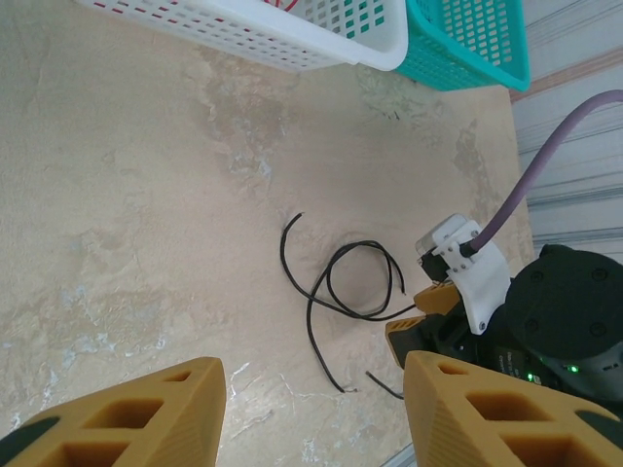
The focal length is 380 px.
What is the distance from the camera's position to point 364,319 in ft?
1.260

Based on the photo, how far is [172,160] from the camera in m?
0.281

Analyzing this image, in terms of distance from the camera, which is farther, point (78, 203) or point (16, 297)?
point (78, 203)

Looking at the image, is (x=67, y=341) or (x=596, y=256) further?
(x=67, y=341)

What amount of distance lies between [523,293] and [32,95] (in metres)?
0.307

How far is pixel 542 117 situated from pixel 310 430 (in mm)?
718

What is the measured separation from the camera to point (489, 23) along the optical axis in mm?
505

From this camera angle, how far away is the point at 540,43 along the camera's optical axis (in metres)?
0.717

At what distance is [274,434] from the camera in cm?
30.9

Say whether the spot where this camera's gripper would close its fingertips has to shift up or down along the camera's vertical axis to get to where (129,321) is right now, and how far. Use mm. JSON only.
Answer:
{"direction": "down", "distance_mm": 26}

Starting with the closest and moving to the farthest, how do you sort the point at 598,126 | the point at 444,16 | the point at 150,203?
the point at 150,203
the point at 444,16
the point at 598,126

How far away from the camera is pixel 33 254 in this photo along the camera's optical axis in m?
0.221

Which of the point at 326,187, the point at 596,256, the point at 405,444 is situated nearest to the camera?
the point at 596,256

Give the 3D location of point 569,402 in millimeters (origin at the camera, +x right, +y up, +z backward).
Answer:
(45, -30, -65)

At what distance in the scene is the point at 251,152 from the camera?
325 mm

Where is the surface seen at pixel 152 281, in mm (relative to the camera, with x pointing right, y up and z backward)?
(-107, -35, -262)

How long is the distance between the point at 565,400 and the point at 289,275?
273mm

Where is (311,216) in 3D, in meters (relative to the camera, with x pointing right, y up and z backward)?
(0.003, 0.014, -0.359)

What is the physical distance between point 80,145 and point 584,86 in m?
0.798

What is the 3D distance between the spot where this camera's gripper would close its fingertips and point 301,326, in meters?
0.249

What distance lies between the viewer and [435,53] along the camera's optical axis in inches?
15.33

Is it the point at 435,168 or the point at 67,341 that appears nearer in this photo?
the point at 67,341

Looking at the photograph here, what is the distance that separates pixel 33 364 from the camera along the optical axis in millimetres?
215

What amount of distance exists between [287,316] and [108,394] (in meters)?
0.262

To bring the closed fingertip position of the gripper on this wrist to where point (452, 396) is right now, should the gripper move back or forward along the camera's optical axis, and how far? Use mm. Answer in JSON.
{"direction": "back", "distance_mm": 25}

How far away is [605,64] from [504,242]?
1.187 ft

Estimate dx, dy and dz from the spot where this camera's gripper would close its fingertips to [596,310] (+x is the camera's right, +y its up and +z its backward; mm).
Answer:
(133, -3, -80)
